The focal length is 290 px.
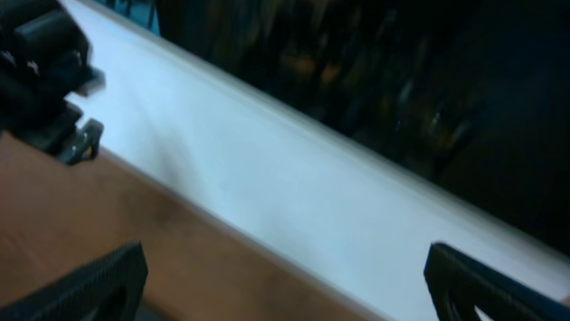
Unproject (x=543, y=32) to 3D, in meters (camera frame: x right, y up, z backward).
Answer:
(0.521, 0.259, -0.588)

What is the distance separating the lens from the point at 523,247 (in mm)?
635

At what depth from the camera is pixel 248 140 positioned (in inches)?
27.94

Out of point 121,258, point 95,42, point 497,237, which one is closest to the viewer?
point 121,258

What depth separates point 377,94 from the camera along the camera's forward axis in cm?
70.2

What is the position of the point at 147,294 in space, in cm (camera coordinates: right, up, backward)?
(-29.4, -28.7, -62.5)

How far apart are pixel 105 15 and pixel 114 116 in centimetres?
25.5

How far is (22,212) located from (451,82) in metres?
1.01

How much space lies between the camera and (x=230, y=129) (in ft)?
2.34

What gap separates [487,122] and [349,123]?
308 mm

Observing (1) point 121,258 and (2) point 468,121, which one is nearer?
(1) point 121,258

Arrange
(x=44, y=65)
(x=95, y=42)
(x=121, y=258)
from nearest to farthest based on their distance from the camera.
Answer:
(x=121, y=258), (x=44, y=65), (x=95, y=42)

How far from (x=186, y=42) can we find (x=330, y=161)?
47.7 cm

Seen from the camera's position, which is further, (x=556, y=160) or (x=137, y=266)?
(x=556, y=160)

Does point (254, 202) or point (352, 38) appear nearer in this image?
point (352, 38)

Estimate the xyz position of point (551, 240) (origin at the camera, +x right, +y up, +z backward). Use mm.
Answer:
(644, -192, -708)

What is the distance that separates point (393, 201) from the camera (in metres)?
0.67

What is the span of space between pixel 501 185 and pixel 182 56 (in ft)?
2.75

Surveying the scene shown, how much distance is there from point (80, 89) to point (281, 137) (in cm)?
40.3

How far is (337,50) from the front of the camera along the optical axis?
687 mm

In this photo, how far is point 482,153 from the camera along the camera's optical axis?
69.0cm

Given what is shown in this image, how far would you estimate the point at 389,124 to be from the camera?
2.366 feet

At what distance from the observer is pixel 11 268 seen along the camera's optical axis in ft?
1.84
